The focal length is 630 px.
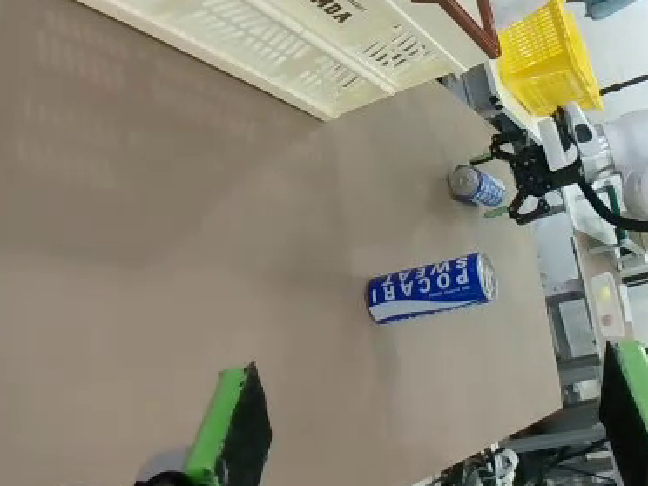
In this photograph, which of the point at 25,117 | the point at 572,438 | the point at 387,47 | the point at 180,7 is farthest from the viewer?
the point at 572,438

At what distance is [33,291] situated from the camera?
354mm

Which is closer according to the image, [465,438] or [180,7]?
[180,7]

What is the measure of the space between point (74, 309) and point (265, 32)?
264 mm

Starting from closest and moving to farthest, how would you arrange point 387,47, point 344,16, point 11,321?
point 11,321 → point 344,16 → point 387,47

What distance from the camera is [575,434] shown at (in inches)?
100.92

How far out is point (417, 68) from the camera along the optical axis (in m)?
0.59

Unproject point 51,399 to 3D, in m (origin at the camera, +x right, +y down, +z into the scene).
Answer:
(-0.163, 0.094, 0.346)

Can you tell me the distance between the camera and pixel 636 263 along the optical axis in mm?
3626

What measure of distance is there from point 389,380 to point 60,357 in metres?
0.39

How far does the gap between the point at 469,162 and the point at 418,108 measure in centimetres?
16.7

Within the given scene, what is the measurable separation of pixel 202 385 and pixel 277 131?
0.866 feet

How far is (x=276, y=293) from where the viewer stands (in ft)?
1.79

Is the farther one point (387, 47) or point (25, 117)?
point (387, 47)

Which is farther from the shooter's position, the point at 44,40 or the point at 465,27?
the point at 465,27

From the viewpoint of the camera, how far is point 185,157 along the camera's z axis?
0.49m

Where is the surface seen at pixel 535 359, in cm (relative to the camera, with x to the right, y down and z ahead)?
(39.0, 22.3, 111.9)

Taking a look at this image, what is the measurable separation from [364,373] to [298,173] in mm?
212

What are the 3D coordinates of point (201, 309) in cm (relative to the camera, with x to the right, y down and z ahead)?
(-9.3, 5.0, 46.9)

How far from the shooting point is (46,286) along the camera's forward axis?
0.36 m

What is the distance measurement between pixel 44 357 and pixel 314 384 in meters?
0.27

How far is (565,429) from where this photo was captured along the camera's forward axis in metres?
2.69

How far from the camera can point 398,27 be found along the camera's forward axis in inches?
19.93
